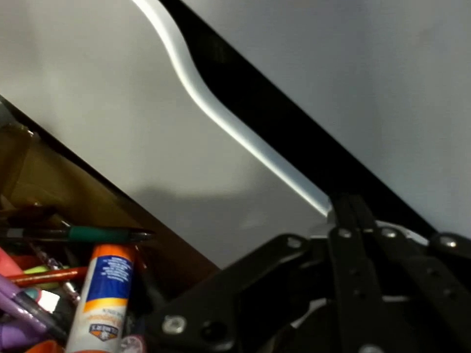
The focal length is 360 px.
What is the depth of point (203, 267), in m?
0.255
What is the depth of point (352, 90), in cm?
17.1
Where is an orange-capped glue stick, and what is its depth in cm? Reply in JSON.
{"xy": [100, 313], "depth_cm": 20.4}
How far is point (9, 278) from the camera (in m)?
0.219
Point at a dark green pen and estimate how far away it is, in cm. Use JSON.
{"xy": [89, 234], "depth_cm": 23.6}
